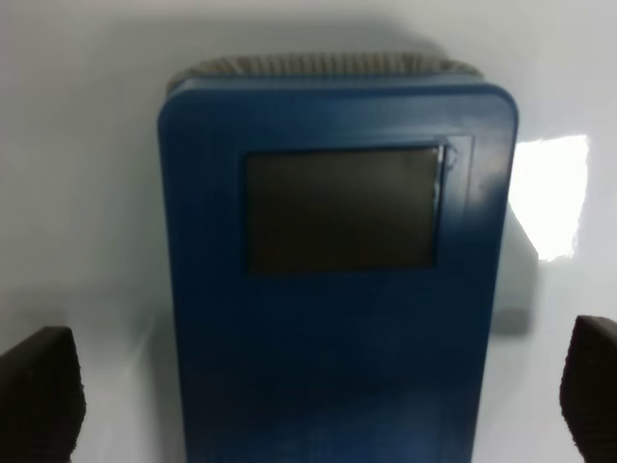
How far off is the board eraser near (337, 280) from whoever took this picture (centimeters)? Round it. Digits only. 10
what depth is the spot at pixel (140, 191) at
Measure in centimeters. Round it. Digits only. 11
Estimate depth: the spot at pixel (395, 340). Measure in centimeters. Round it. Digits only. 10
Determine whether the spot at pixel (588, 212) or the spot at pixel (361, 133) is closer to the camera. spot at pixel (361, 133)
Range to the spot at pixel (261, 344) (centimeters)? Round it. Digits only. 10
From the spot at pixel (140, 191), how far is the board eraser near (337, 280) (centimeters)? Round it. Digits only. 4
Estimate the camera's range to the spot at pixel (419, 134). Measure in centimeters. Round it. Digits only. 9
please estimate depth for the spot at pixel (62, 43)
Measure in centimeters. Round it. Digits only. 10
